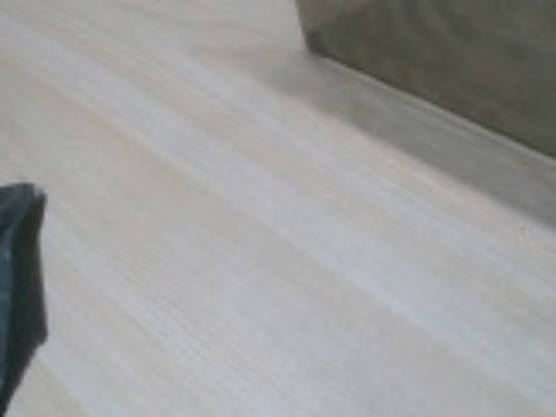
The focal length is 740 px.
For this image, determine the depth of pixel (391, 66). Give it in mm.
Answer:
270 mm from the camera.
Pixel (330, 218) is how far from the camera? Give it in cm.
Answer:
I'd say 24.4 cm.
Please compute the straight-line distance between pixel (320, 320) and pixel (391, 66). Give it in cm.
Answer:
That's roughly 10.4 cm.
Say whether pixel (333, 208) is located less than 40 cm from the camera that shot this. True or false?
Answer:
True
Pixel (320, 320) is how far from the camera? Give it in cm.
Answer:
The camera is 21.8 cm from pixel (320, 320).
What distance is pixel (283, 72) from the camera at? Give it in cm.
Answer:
Approximately 30.4 cm.
